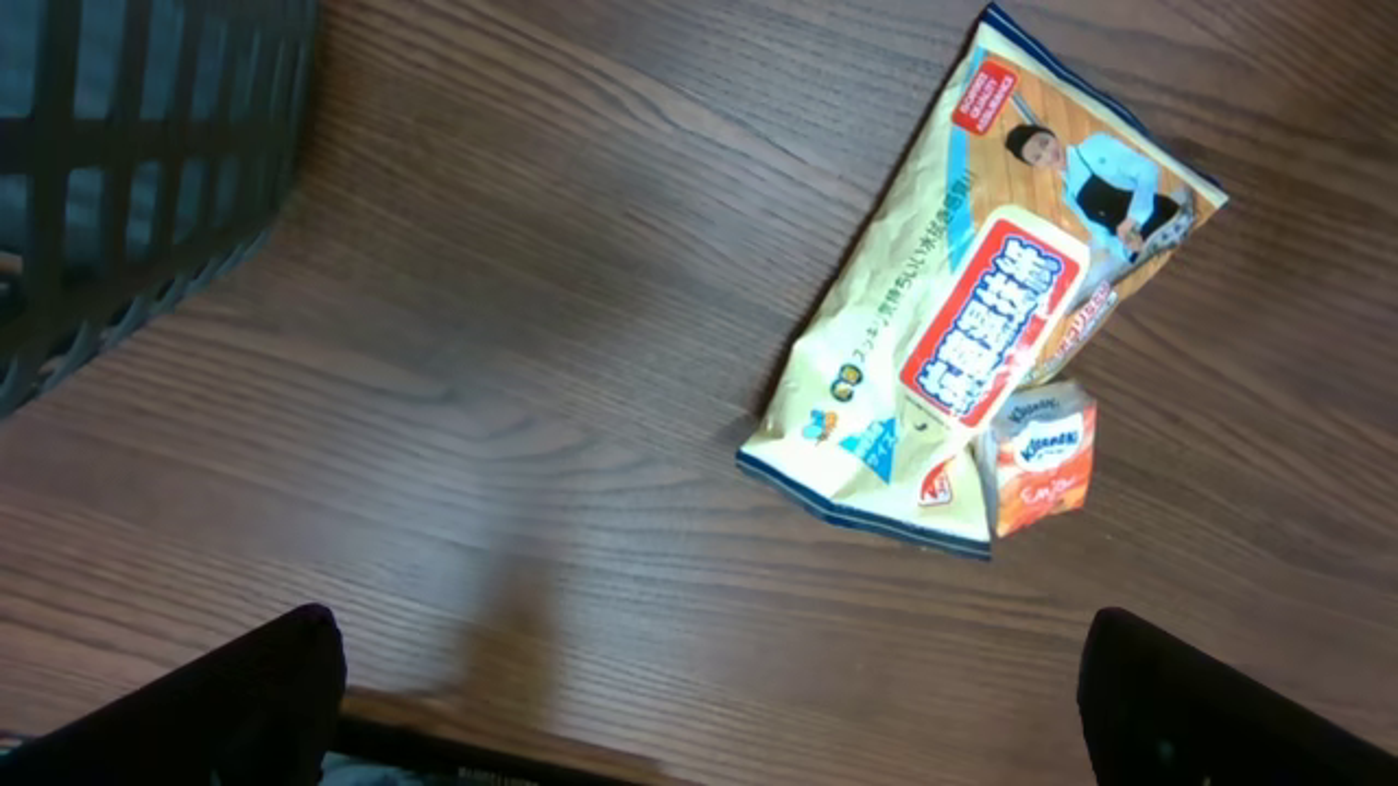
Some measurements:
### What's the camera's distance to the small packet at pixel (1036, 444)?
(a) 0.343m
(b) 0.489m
a

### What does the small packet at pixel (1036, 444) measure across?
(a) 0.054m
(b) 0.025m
a

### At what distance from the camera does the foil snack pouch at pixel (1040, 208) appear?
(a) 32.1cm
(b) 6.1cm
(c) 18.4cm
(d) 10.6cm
a

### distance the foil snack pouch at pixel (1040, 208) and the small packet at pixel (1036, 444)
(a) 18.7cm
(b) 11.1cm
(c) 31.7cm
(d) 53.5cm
b

